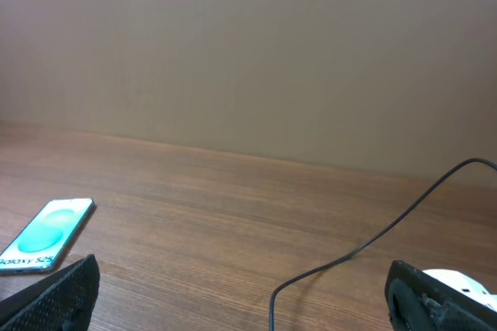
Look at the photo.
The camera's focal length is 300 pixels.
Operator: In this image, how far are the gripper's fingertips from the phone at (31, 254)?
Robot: 36.5 cm
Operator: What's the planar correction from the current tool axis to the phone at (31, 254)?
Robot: left by 25.2 cm and down by 17.1 cm
